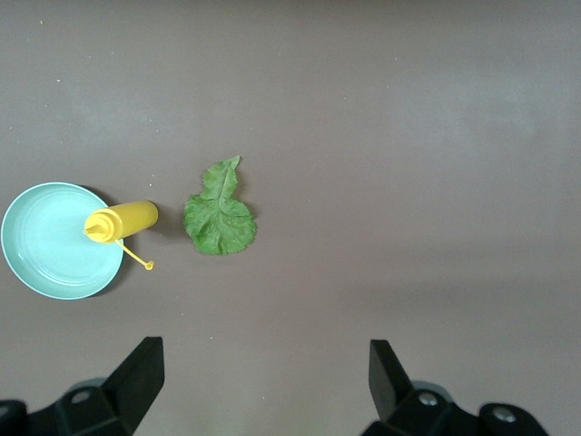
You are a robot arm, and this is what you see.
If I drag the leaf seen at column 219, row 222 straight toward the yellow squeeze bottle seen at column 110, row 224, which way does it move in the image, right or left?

left

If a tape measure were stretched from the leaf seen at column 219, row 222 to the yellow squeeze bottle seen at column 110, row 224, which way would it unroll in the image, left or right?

left

